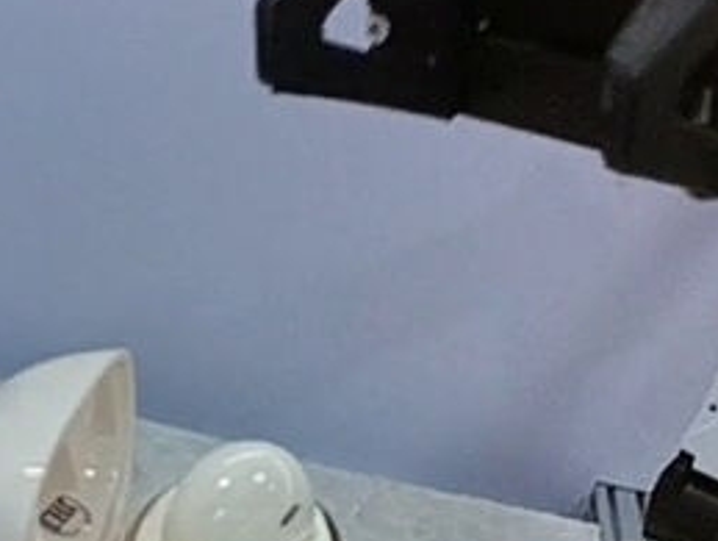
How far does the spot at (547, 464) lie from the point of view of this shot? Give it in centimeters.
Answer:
85.7
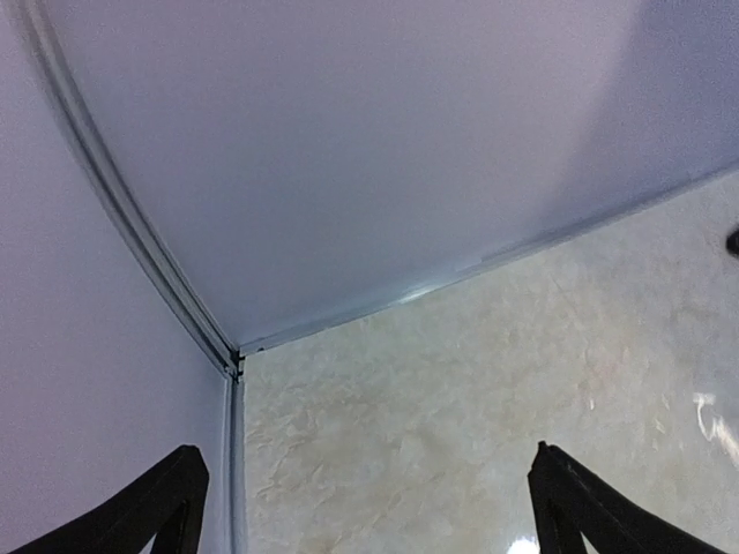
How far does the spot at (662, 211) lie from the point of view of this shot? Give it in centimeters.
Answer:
50.3
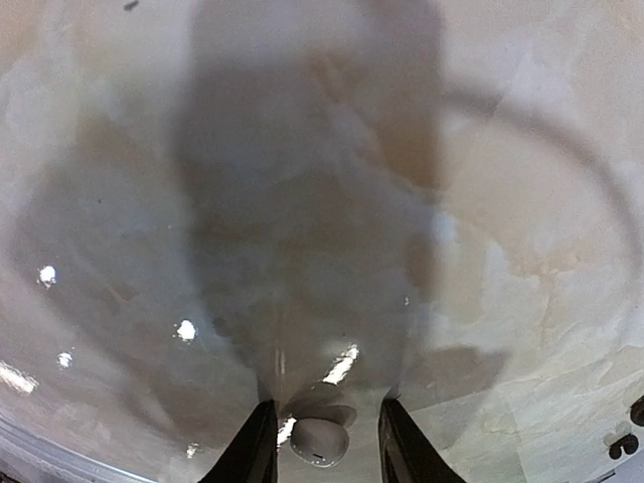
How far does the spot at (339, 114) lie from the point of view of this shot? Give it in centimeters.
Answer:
4.8
